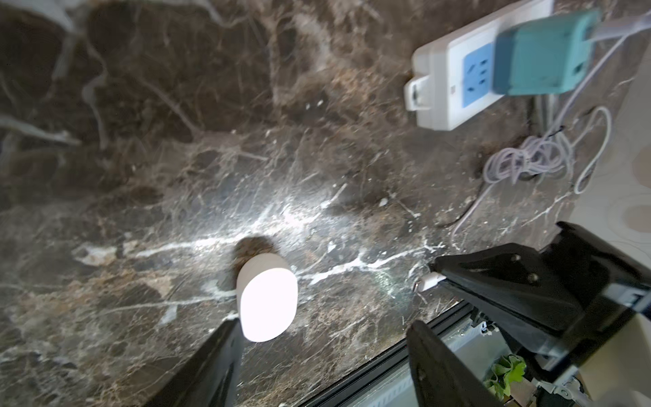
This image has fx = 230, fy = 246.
### The white power strip — how much sideways and how much up or down to line up?
right: 90 mm, then up: 81 mm

### How far forward must the end effector still travel before its fingertips come level with the white power strip?
approx. 116 mm

### For a straight-on approach to the teal adapter, what lateral and vertical repositioning does the gripper need first?
right: 142 mm, then up: 104 mm

### What's the depth to the teal adapter?
approx. 147 mm

